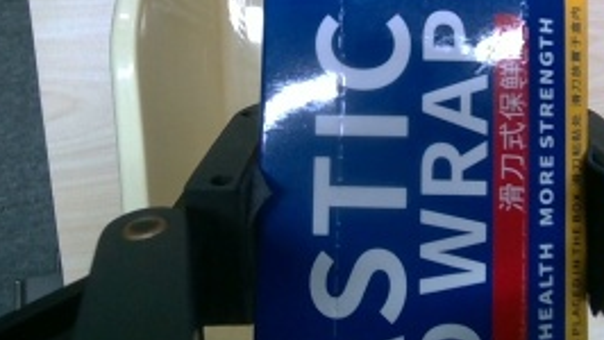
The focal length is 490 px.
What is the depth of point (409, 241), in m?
0.076
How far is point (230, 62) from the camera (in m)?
0.329
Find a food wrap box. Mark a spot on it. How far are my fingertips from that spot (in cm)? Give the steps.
Where the fingertips would meet: at (403, 137), depth ≈ 11.4 cm
Food wrap box: at (423, 257), depth ≈ 7.5 cm
Ahead = object depth − fingertip depth = 7.5 − 11.4 = -3.9 cm
Right of the fingertips ≈ 0.0 cm
Down from the fingertips ≈ 1.6 cm
Straight-line distance = √(ahead² + right² + down²) = √((-3.9)² + 0.0² + 1.6²) = 4.2 cm
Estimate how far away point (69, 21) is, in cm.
32.3
